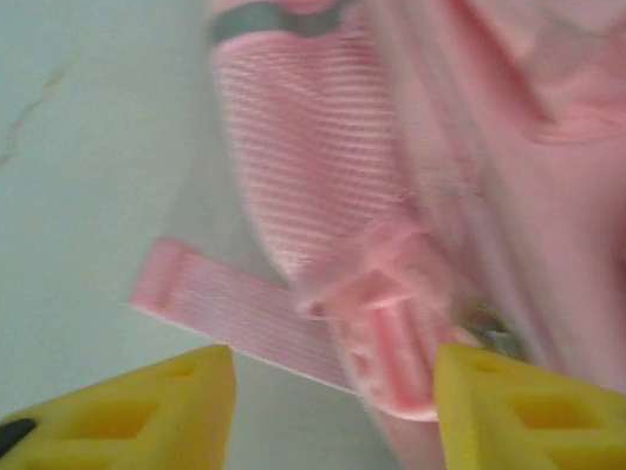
Operator: What's the depth to the pink strap at (232, 308)?
A) 164 millimeters B) 252 millimeters
Robot: A
Operator: Is the pink strap at (232, 308) sitting left or right of the fingertips?
A) right B) left
Robot: B
